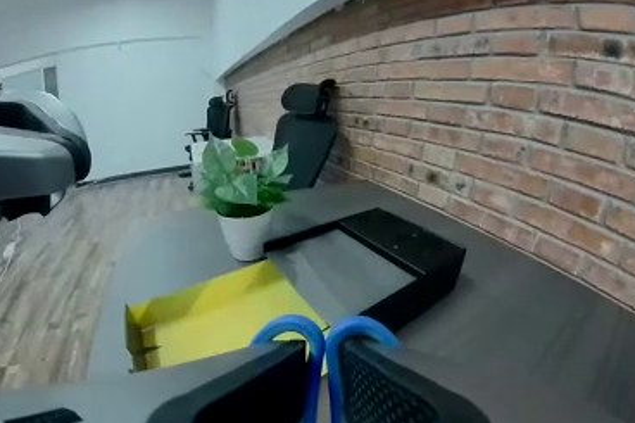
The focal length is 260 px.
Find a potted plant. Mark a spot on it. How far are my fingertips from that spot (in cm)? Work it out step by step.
Where the fingertips would meet: pixel (315, 337), depth: about 10.7 cm
Potted plant: pixel (242, 183), depth: about 36.6 cm
Ahead = object depth - fingertip depth = 36.6 - 10.7 = 25.9 cm
Right of the fingertips: about -12.2 cm
Down from the fingertips: about -9.9 cm
Total distance = sqrt(ahead^2 + right^2 + down^2) = sqrt(25.9^2 + (-12.2)^2 + (-9.9)^2) = 30.3 cm
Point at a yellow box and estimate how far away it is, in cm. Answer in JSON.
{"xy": [214, 316], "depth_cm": 34.3}
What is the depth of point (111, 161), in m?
3.239
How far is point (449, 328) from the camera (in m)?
0.335
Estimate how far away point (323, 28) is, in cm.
104.1
